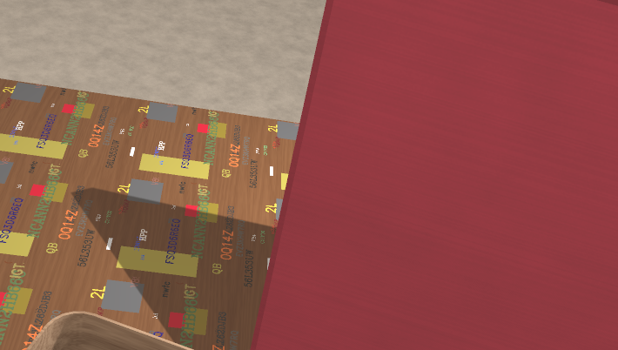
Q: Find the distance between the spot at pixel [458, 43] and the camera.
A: That's 275 mm.
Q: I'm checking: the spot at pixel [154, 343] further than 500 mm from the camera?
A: Yes.
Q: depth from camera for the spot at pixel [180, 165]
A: Somewhere near 1150 mm.
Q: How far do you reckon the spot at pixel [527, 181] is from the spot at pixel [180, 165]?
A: Just about 890 mm.
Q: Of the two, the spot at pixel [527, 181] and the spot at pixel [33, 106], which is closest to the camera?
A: It looks like the spot at pixel [527, 181] is nearer.
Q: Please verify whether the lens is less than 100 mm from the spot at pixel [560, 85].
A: No.
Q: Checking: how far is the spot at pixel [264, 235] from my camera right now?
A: Maybe 1068 mm.
